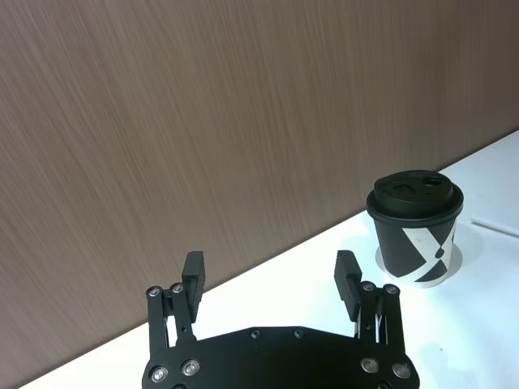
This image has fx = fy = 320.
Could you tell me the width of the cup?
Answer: 0.078 m
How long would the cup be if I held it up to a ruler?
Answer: 0.120 m
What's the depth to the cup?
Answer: 0.290 m
